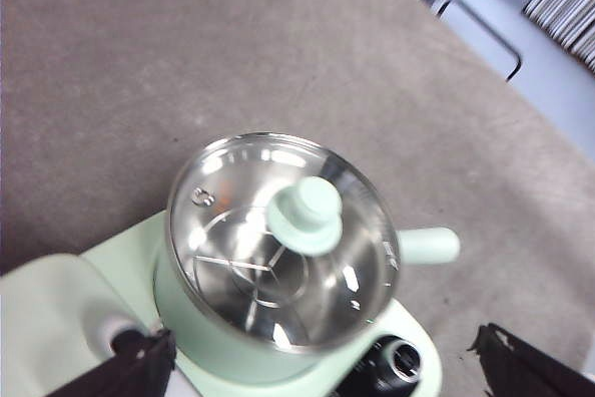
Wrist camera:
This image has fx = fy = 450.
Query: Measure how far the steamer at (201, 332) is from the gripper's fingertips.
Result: 16.8cm
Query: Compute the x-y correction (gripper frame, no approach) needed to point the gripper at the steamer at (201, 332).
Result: 7.6cm to the left, 8.0cm down
